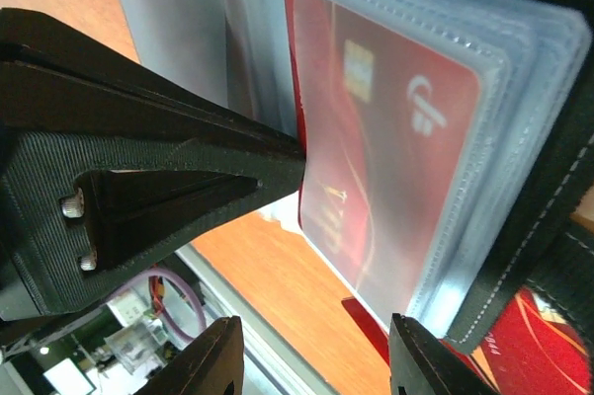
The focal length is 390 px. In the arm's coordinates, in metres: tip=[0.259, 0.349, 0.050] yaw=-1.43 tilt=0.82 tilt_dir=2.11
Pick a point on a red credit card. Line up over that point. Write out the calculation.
Red credit card: pixel (387, 106)
Where the gripper would land: (383, 273)
Offset right in the image ≈ -0.005 m
Offset up in the image ≈ 0.051 m
Image right, in the arm's axes = (cos(yaw), sin(yaw)) = (cos(-1.43), sin(-1.43)) = (0.140, -0.990)
Image up, in the arm's axes = (-sin(yaw), cos(yaw)) = (0.990, 0.140)
Move = offset right × image right + offset up × image up = -0.005 × (0.140, -0.990) + 0.051 × (0.990, 0.140) = (0.050, 0.012) m
New position = tip + move = (0.259, 0.349) + (0.050, 0.012) = (0.309, 0.361) m
Distance to move = √(0.050² + 0.012²) = 0.051 m
Lined up to begin with (within 0.02 m)? 0.051 ≥ 0.02, so no
